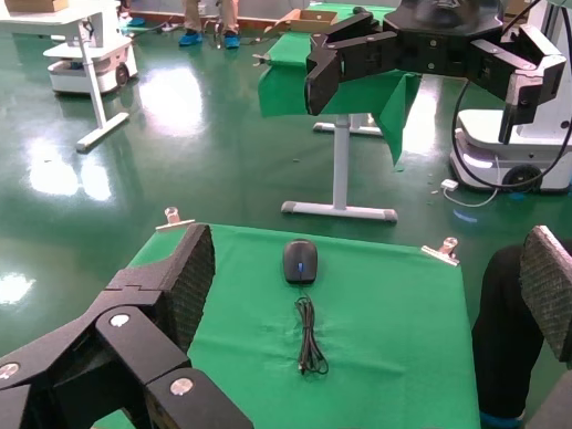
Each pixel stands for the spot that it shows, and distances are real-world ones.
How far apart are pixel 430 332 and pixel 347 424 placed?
20.8 centimetres

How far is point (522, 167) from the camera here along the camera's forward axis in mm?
2127

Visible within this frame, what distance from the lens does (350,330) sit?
744mm

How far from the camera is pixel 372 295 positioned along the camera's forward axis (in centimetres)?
80.5

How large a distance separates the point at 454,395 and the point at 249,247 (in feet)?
1.49

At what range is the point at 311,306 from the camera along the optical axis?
77.3 centimetres

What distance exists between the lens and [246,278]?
0.85 m

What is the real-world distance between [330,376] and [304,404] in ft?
0.18

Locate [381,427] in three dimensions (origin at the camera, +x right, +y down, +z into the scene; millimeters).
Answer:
(122, 272, 603)

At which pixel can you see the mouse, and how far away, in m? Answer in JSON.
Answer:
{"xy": [301, 260], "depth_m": 0.840}

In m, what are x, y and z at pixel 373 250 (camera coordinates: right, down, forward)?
(0.168, 0.069, 0.909)

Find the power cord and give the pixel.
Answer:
[308, 336]

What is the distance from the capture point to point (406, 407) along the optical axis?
626mm

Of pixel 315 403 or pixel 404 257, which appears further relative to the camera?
pixel 404 257

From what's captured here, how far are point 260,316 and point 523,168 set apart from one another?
1810mm

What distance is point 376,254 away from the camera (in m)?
0.90

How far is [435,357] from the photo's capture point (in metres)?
0.69
